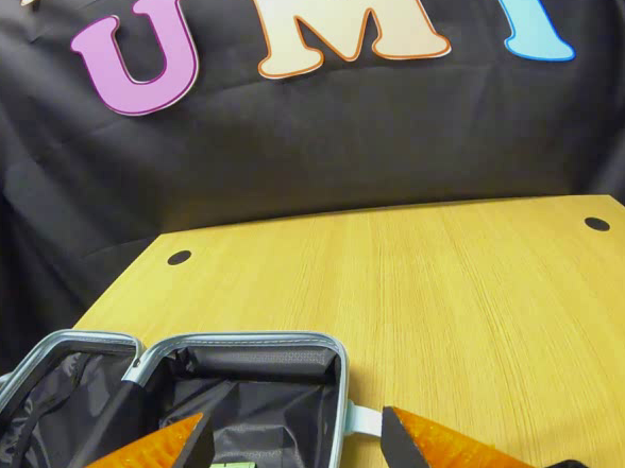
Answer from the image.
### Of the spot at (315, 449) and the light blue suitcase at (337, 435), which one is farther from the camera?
I think the spot at (315, 449).

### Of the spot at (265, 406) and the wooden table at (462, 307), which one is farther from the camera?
I think the wooden table at (462, 307).

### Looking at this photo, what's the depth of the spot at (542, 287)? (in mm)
Roughly 417 millimeters.

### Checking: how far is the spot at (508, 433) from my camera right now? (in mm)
235 millimeters, roughly.

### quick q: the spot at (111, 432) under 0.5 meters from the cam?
Yes

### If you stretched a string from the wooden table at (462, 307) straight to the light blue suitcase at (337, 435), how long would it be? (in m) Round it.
About 0.27 meters.

